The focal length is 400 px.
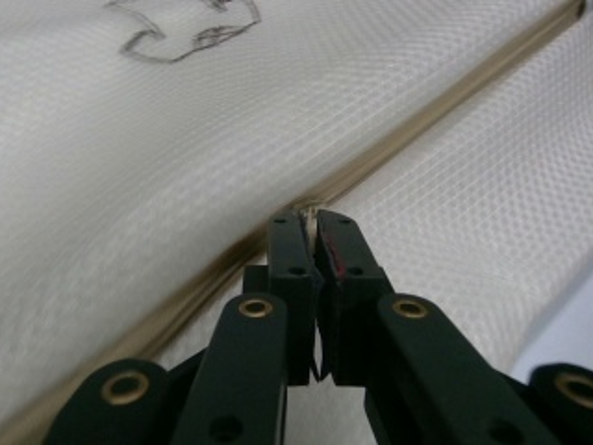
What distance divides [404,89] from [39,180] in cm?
13.3

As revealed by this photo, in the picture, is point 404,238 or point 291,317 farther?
point 404,238

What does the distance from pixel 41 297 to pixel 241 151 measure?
2.48 inches

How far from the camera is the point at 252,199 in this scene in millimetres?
109

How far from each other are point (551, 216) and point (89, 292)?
16.7cm

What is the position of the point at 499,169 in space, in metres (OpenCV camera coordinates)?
(0.082, -0.021, 0.168)

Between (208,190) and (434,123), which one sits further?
(434,123)

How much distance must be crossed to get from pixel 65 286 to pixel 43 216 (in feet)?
0.153

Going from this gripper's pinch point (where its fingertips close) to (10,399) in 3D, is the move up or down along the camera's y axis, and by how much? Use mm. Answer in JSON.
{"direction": "down", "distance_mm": 34}

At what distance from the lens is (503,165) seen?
0.169 meters

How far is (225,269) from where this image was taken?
4.43 inches

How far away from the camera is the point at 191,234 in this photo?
0.333 ft

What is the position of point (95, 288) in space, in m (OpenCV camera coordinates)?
(-0.049, 0.016, 0.094)

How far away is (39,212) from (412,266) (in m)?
0.124

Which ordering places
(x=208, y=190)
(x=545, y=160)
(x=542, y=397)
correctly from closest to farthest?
(x=542, y=397) < (x=208, y=190) < (x=545, y=160)

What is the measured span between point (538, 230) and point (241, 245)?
0.379 feet

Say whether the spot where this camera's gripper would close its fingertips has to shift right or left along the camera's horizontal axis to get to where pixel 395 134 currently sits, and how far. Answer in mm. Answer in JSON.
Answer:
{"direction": "right", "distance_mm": 32}

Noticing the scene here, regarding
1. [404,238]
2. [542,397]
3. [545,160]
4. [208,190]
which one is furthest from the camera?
[545,160]

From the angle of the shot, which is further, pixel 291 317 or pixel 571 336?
pixel 571 336

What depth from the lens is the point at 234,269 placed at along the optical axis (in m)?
0.115

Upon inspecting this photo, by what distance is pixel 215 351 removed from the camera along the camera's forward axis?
0.059m

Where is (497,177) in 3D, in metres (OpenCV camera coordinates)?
(0.080, -0.018, 0.167)

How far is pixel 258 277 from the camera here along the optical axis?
0.285 ft

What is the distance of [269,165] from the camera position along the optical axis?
111 mm

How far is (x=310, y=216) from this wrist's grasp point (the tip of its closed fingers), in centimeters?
1.0

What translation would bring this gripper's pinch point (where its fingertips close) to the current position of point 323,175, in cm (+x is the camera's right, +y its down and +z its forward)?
(0.6, -2.1, 1.1)

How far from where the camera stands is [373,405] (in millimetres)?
76
